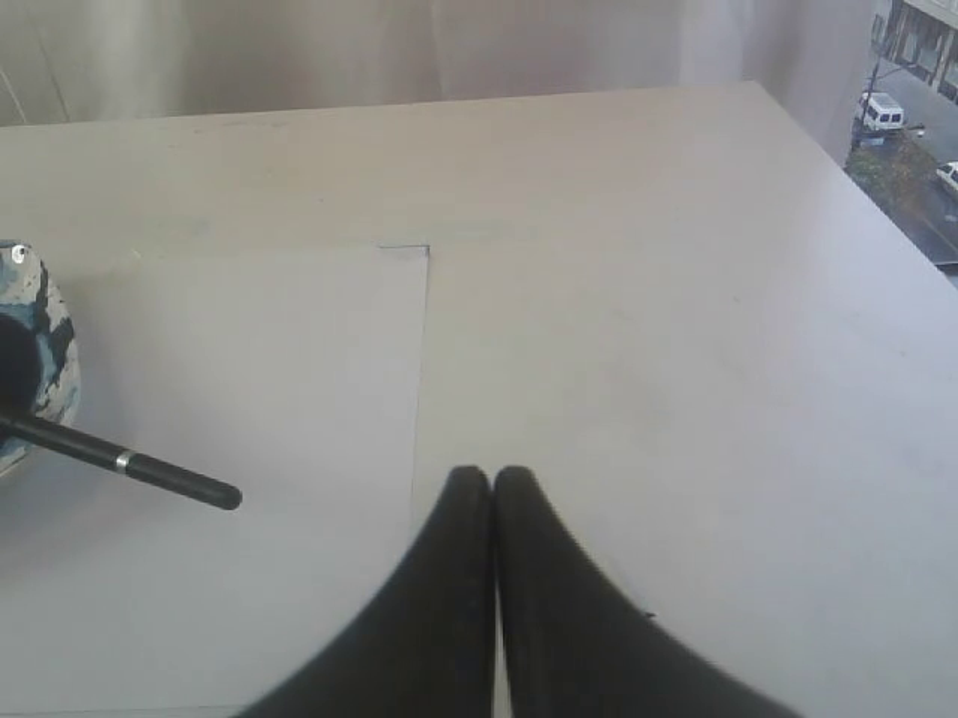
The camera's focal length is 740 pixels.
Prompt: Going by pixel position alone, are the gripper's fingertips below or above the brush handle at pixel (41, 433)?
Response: The gripper's fingertips appear below the brush handle at pixel (41, 433) in the photo.

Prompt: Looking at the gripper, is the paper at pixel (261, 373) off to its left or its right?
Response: left

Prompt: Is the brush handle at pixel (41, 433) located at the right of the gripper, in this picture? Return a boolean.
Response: false

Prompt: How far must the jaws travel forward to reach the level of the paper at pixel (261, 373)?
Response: I'd say 26.2cm.

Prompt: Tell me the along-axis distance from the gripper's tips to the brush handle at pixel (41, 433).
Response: About 17.3cm, forward only.

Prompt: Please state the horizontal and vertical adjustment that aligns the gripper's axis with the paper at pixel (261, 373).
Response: It's 11.4cm left and 8.7cm down in the gripper's frame.

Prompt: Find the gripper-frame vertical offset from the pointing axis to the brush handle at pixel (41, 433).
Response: The gripper should go 7.4cm down.

